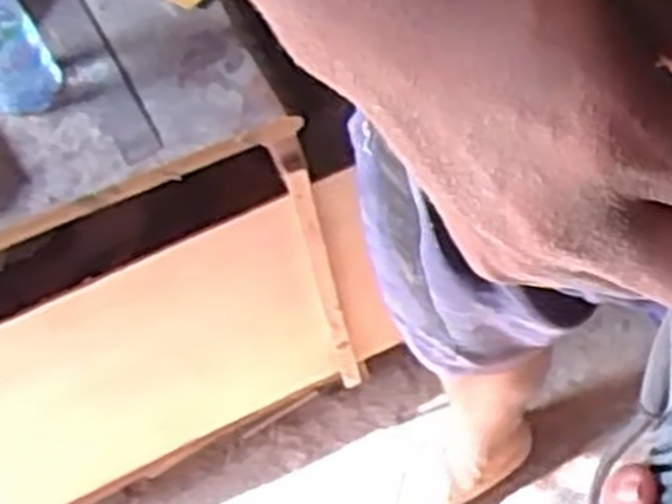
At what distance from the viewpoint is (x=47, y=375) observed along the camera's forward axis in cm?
109.6

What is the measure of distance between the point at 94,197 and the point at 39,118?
0.322ft

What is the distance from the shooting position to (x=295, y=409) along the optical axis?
1.362m

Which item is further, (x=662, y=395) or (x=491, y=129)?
(x=662, y=395)

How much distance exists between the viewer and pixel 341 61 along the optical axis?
28.7 cm

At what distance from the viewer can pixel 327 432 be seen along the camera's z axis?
1.350 m

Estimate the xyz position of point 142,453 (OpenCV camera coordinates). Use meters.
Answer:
(-0.222, 0.235, 1.294)

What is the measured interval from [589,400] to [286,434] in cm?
39.6

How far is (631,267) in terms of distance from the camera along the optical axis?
0.251 meters

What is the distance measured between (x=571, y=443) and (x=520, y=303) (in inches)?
27.27

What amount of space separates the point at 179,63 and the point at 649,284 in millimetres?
718

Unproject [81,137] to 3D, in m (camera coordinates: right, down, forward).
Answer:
(-0.206, -0.096, 0.893)

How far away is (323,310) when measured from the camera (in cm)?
115.3

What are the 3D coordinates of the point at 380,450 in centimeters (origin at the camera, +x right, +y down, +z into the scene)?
(5.7, 24.3, 130.0)

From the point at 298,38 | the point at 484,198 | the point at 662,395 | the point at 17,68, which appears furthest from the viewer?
the point at 17,68

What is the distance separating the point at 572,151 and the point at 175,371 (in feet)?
3.164

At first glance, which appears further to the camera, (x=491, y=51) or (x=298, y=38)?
(x=298, y=38)

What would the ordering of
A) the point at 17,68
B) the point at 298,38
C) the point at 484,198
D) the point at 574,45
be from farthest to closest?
the point at 17,68 > the point at 298,38 > the point at 484,198 > the point at 574,45

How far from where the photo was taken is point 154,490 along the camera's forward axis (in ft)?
4.405

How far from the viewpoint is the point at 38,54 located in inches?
33.78

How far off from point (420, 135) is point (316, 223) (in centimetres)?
75.3

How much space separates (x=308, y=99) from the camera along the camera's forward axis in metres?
0.970

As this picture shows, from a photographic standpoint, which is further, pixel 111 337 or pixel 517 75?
pixel 111 337
